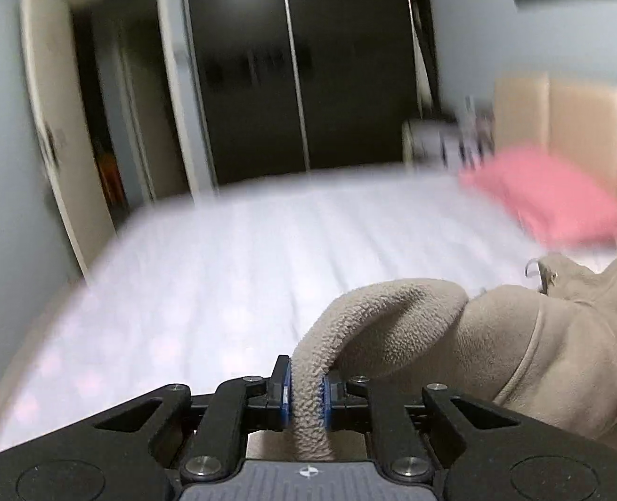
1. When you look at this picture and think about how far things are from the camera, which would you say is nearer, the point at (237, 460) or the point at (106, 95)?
the point at (237, 460)
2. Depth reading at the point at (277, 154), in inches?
97.3 inches
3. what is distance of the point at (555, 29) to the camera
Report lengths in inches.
43.5 inches
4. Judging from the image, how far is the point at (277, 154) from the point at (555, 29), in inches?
77.9 inches
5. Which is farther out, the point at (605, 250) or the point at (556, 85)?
the point at (556, 85)
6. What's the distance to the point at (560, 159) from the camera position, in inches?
49.2 inches
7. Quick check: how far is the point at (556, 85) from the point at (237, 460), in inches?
69.1 inches
